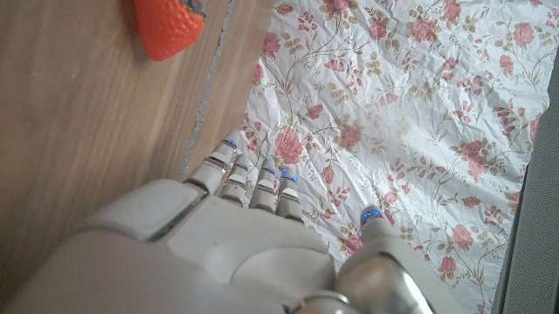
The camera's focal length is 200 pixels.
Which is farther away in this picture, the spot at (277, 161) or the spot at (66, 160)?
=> the spot at (277, 161)
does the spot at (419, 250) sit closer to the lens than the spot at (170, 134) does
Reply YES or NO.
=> NO
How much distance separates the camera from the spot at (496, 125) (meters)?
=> approximately 0.543 m
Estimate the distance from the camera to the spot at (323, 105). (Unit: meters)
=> approximately 0.533 m
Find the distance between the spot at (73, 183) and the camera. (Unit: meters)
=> approximately 0.118 m
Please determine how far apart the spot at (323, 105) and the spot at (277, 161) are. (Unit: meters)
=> approximately 0.189 m
